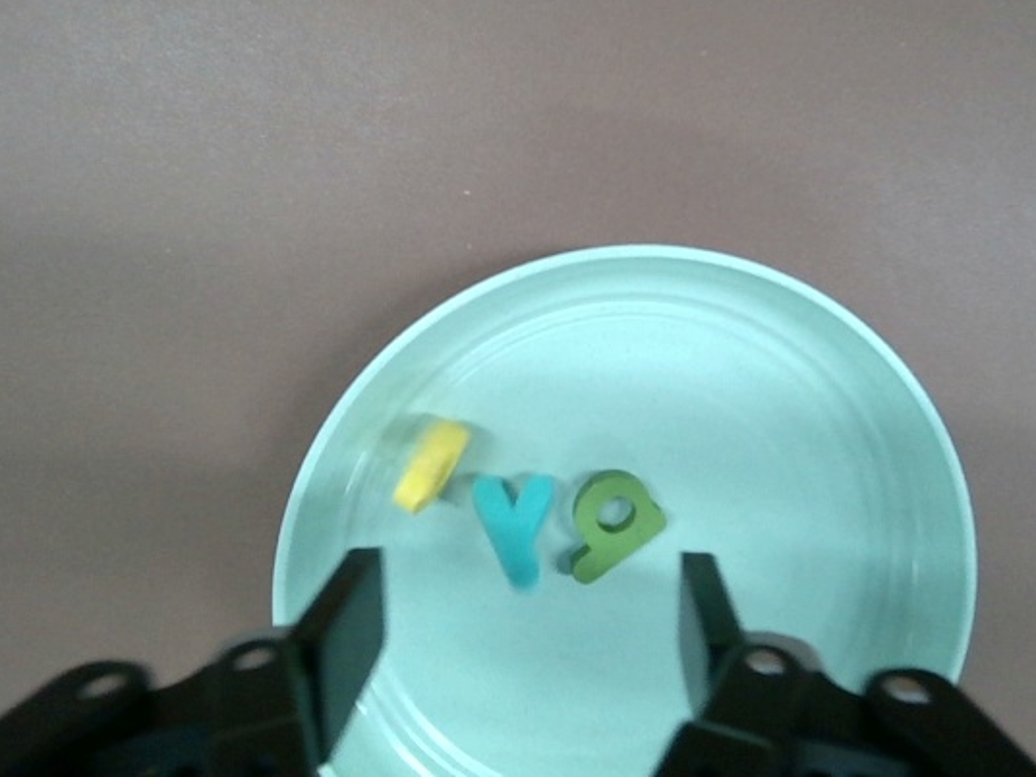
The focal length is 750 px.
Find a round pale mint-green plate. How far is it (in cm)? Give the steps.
Pixel: (698, 372)
Edge pixels: (274, 617), (932, 409)
Apparent size = sqrt((932 - 274)^2 + (617 - 409)^2) = 690 px
True size ≈ 19.2 cm
Distance from the camera = focal length * true size / apparent size = 750 * 19.2 / 690 = 20.9 cm
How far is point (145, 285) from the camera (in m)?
0.21
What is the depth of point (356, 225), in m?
0.22
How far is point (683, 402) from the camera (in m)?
0.23
